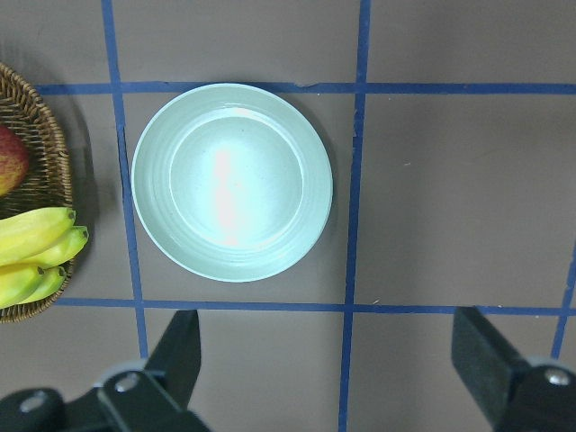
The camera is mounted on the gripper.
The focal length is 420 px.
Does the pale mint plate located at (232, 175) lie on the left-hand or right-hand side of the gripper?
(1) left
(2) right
(1) left
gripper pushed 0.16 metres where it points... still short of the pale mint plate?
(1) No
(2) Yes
(2) Yes
